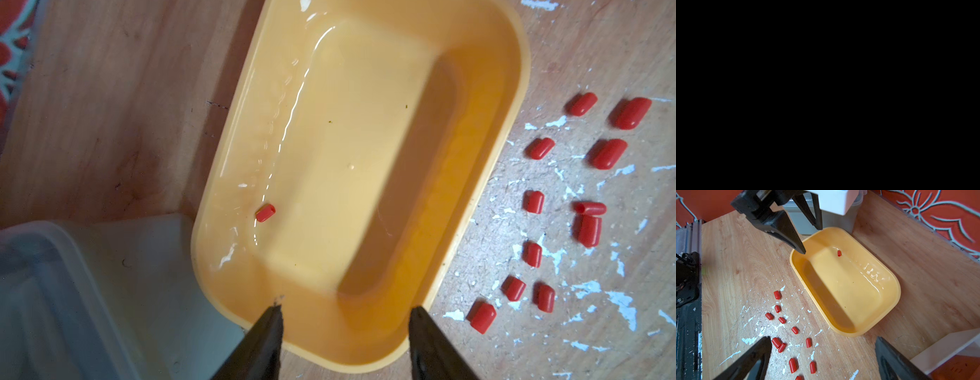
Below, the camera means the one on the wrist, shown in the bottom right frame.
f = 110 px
For the gripper to line up with the small white bin @ 947,346, what vertical move in the gripper's own frame is needed (mm)? -> 79 millimetres down
Is the fingertip distance to the box @ 896,295 shorter than 90 millimetres? -> nope
What's the range from the camera to the small white bin @ 947,346 (mm)? -> 176 millimetres
Horizontal alignment with the small white bin @ 947,346 requires moving which way, left or right? -> right
